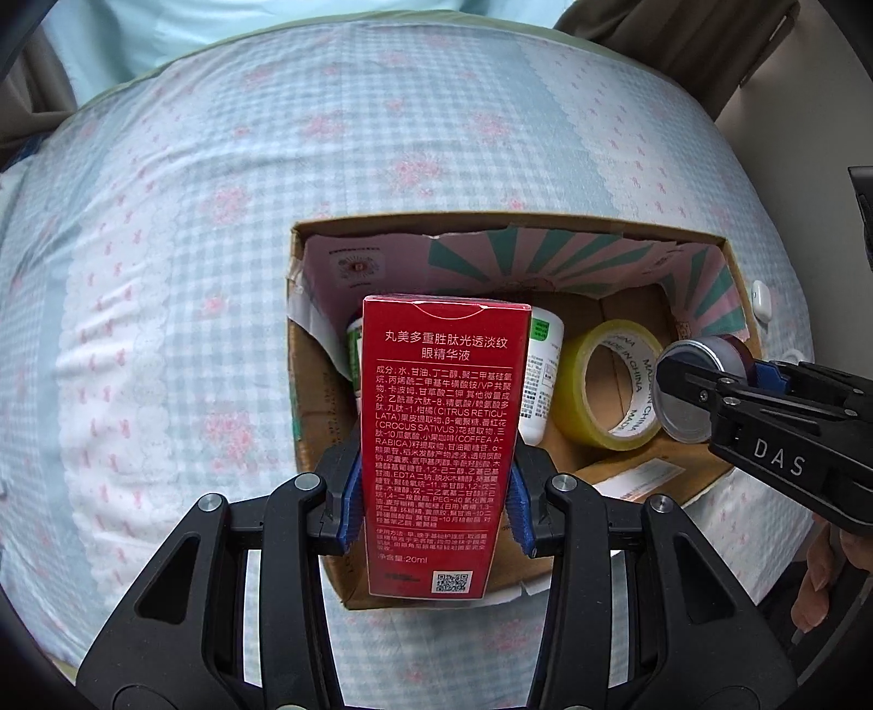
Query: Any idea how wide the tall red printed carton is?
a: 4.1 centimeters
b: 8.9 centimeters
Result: a
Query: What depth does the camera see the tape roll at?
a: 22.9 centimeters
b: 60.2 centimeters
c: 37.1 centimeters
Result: a
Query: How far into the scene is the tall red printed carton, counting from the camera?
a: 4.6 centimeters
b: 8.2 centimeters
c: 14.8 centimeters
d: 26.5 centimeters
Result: b
